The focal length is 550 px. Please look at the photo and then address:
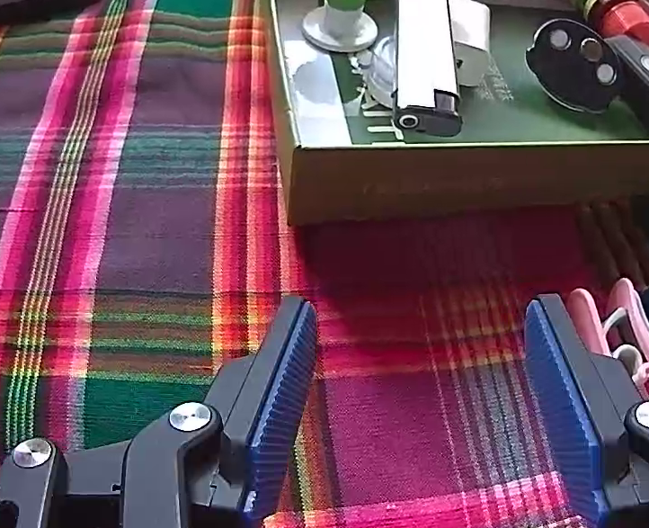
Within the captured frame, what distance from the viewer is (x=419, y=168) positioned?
15.7cm

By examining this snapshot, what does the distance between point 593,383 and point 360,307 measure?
8.9 centimetres

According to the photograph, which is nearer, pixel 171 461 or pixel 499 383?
pixel 171 461

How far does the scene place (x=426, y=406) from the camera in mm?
152

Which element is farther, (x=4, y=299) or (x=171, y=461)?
(x=4, y=299)

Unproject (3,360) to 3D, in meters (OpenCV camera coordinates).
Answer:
(-0.096, 0.032, 0.144)

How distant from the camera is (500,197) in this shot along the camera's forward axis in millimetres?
177

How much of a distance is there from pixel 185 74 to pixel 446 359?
0.146 meters

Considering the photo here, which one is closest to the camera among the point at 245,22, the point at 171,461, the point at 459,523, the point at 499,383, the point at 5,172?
the point at 171,461

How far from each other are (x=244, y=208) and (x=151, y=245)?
3.3 centimetres

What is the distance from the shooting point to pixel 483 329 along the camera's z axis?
6.52 inches

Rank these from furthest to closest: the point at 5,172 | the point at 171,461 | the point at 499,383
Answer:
the point at 5,172
the point at 499,383
the point at 171,461

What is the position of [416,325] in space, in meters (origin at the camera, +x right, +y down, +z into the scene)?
(0.027, 0.019, 0.165)

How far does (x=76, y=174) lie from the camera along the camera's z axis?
18.1cm

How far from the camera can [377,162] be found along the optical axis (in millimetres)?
153

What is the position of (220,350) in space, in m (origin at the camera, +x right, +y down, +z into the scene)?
(-0.030, 0.025, 0.155)

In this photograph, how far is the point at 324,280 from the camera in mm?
170

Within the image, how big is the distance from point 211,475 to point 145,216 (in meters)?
0.114

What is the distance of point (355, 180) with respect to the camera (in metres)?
0.158

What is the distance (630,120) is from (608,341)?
0.408ft

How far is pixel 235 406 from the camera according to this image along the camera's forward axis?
0.292 ft

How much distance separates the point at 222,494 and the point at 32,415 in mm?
93
